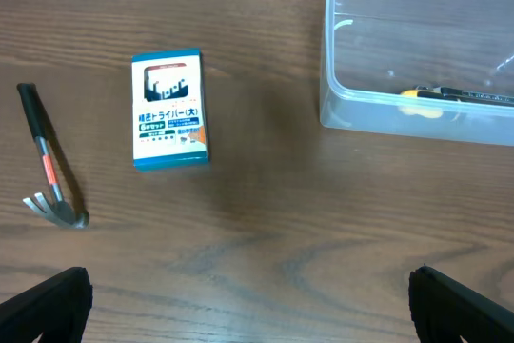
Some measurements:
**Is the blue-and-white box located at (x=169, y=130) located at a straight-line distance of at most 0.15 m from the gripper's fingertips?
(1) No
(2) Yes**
(1) No

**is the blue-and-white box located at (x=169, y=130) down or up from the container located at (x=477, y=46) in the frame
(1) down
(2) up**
(1) down

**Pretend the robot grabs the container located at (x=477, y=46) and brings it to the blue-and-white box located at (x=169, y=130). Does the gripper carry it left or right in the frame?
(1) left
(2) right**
(1) left

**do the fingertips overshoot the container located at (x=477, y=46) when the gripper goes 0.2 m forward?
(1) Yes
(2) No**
(2) No

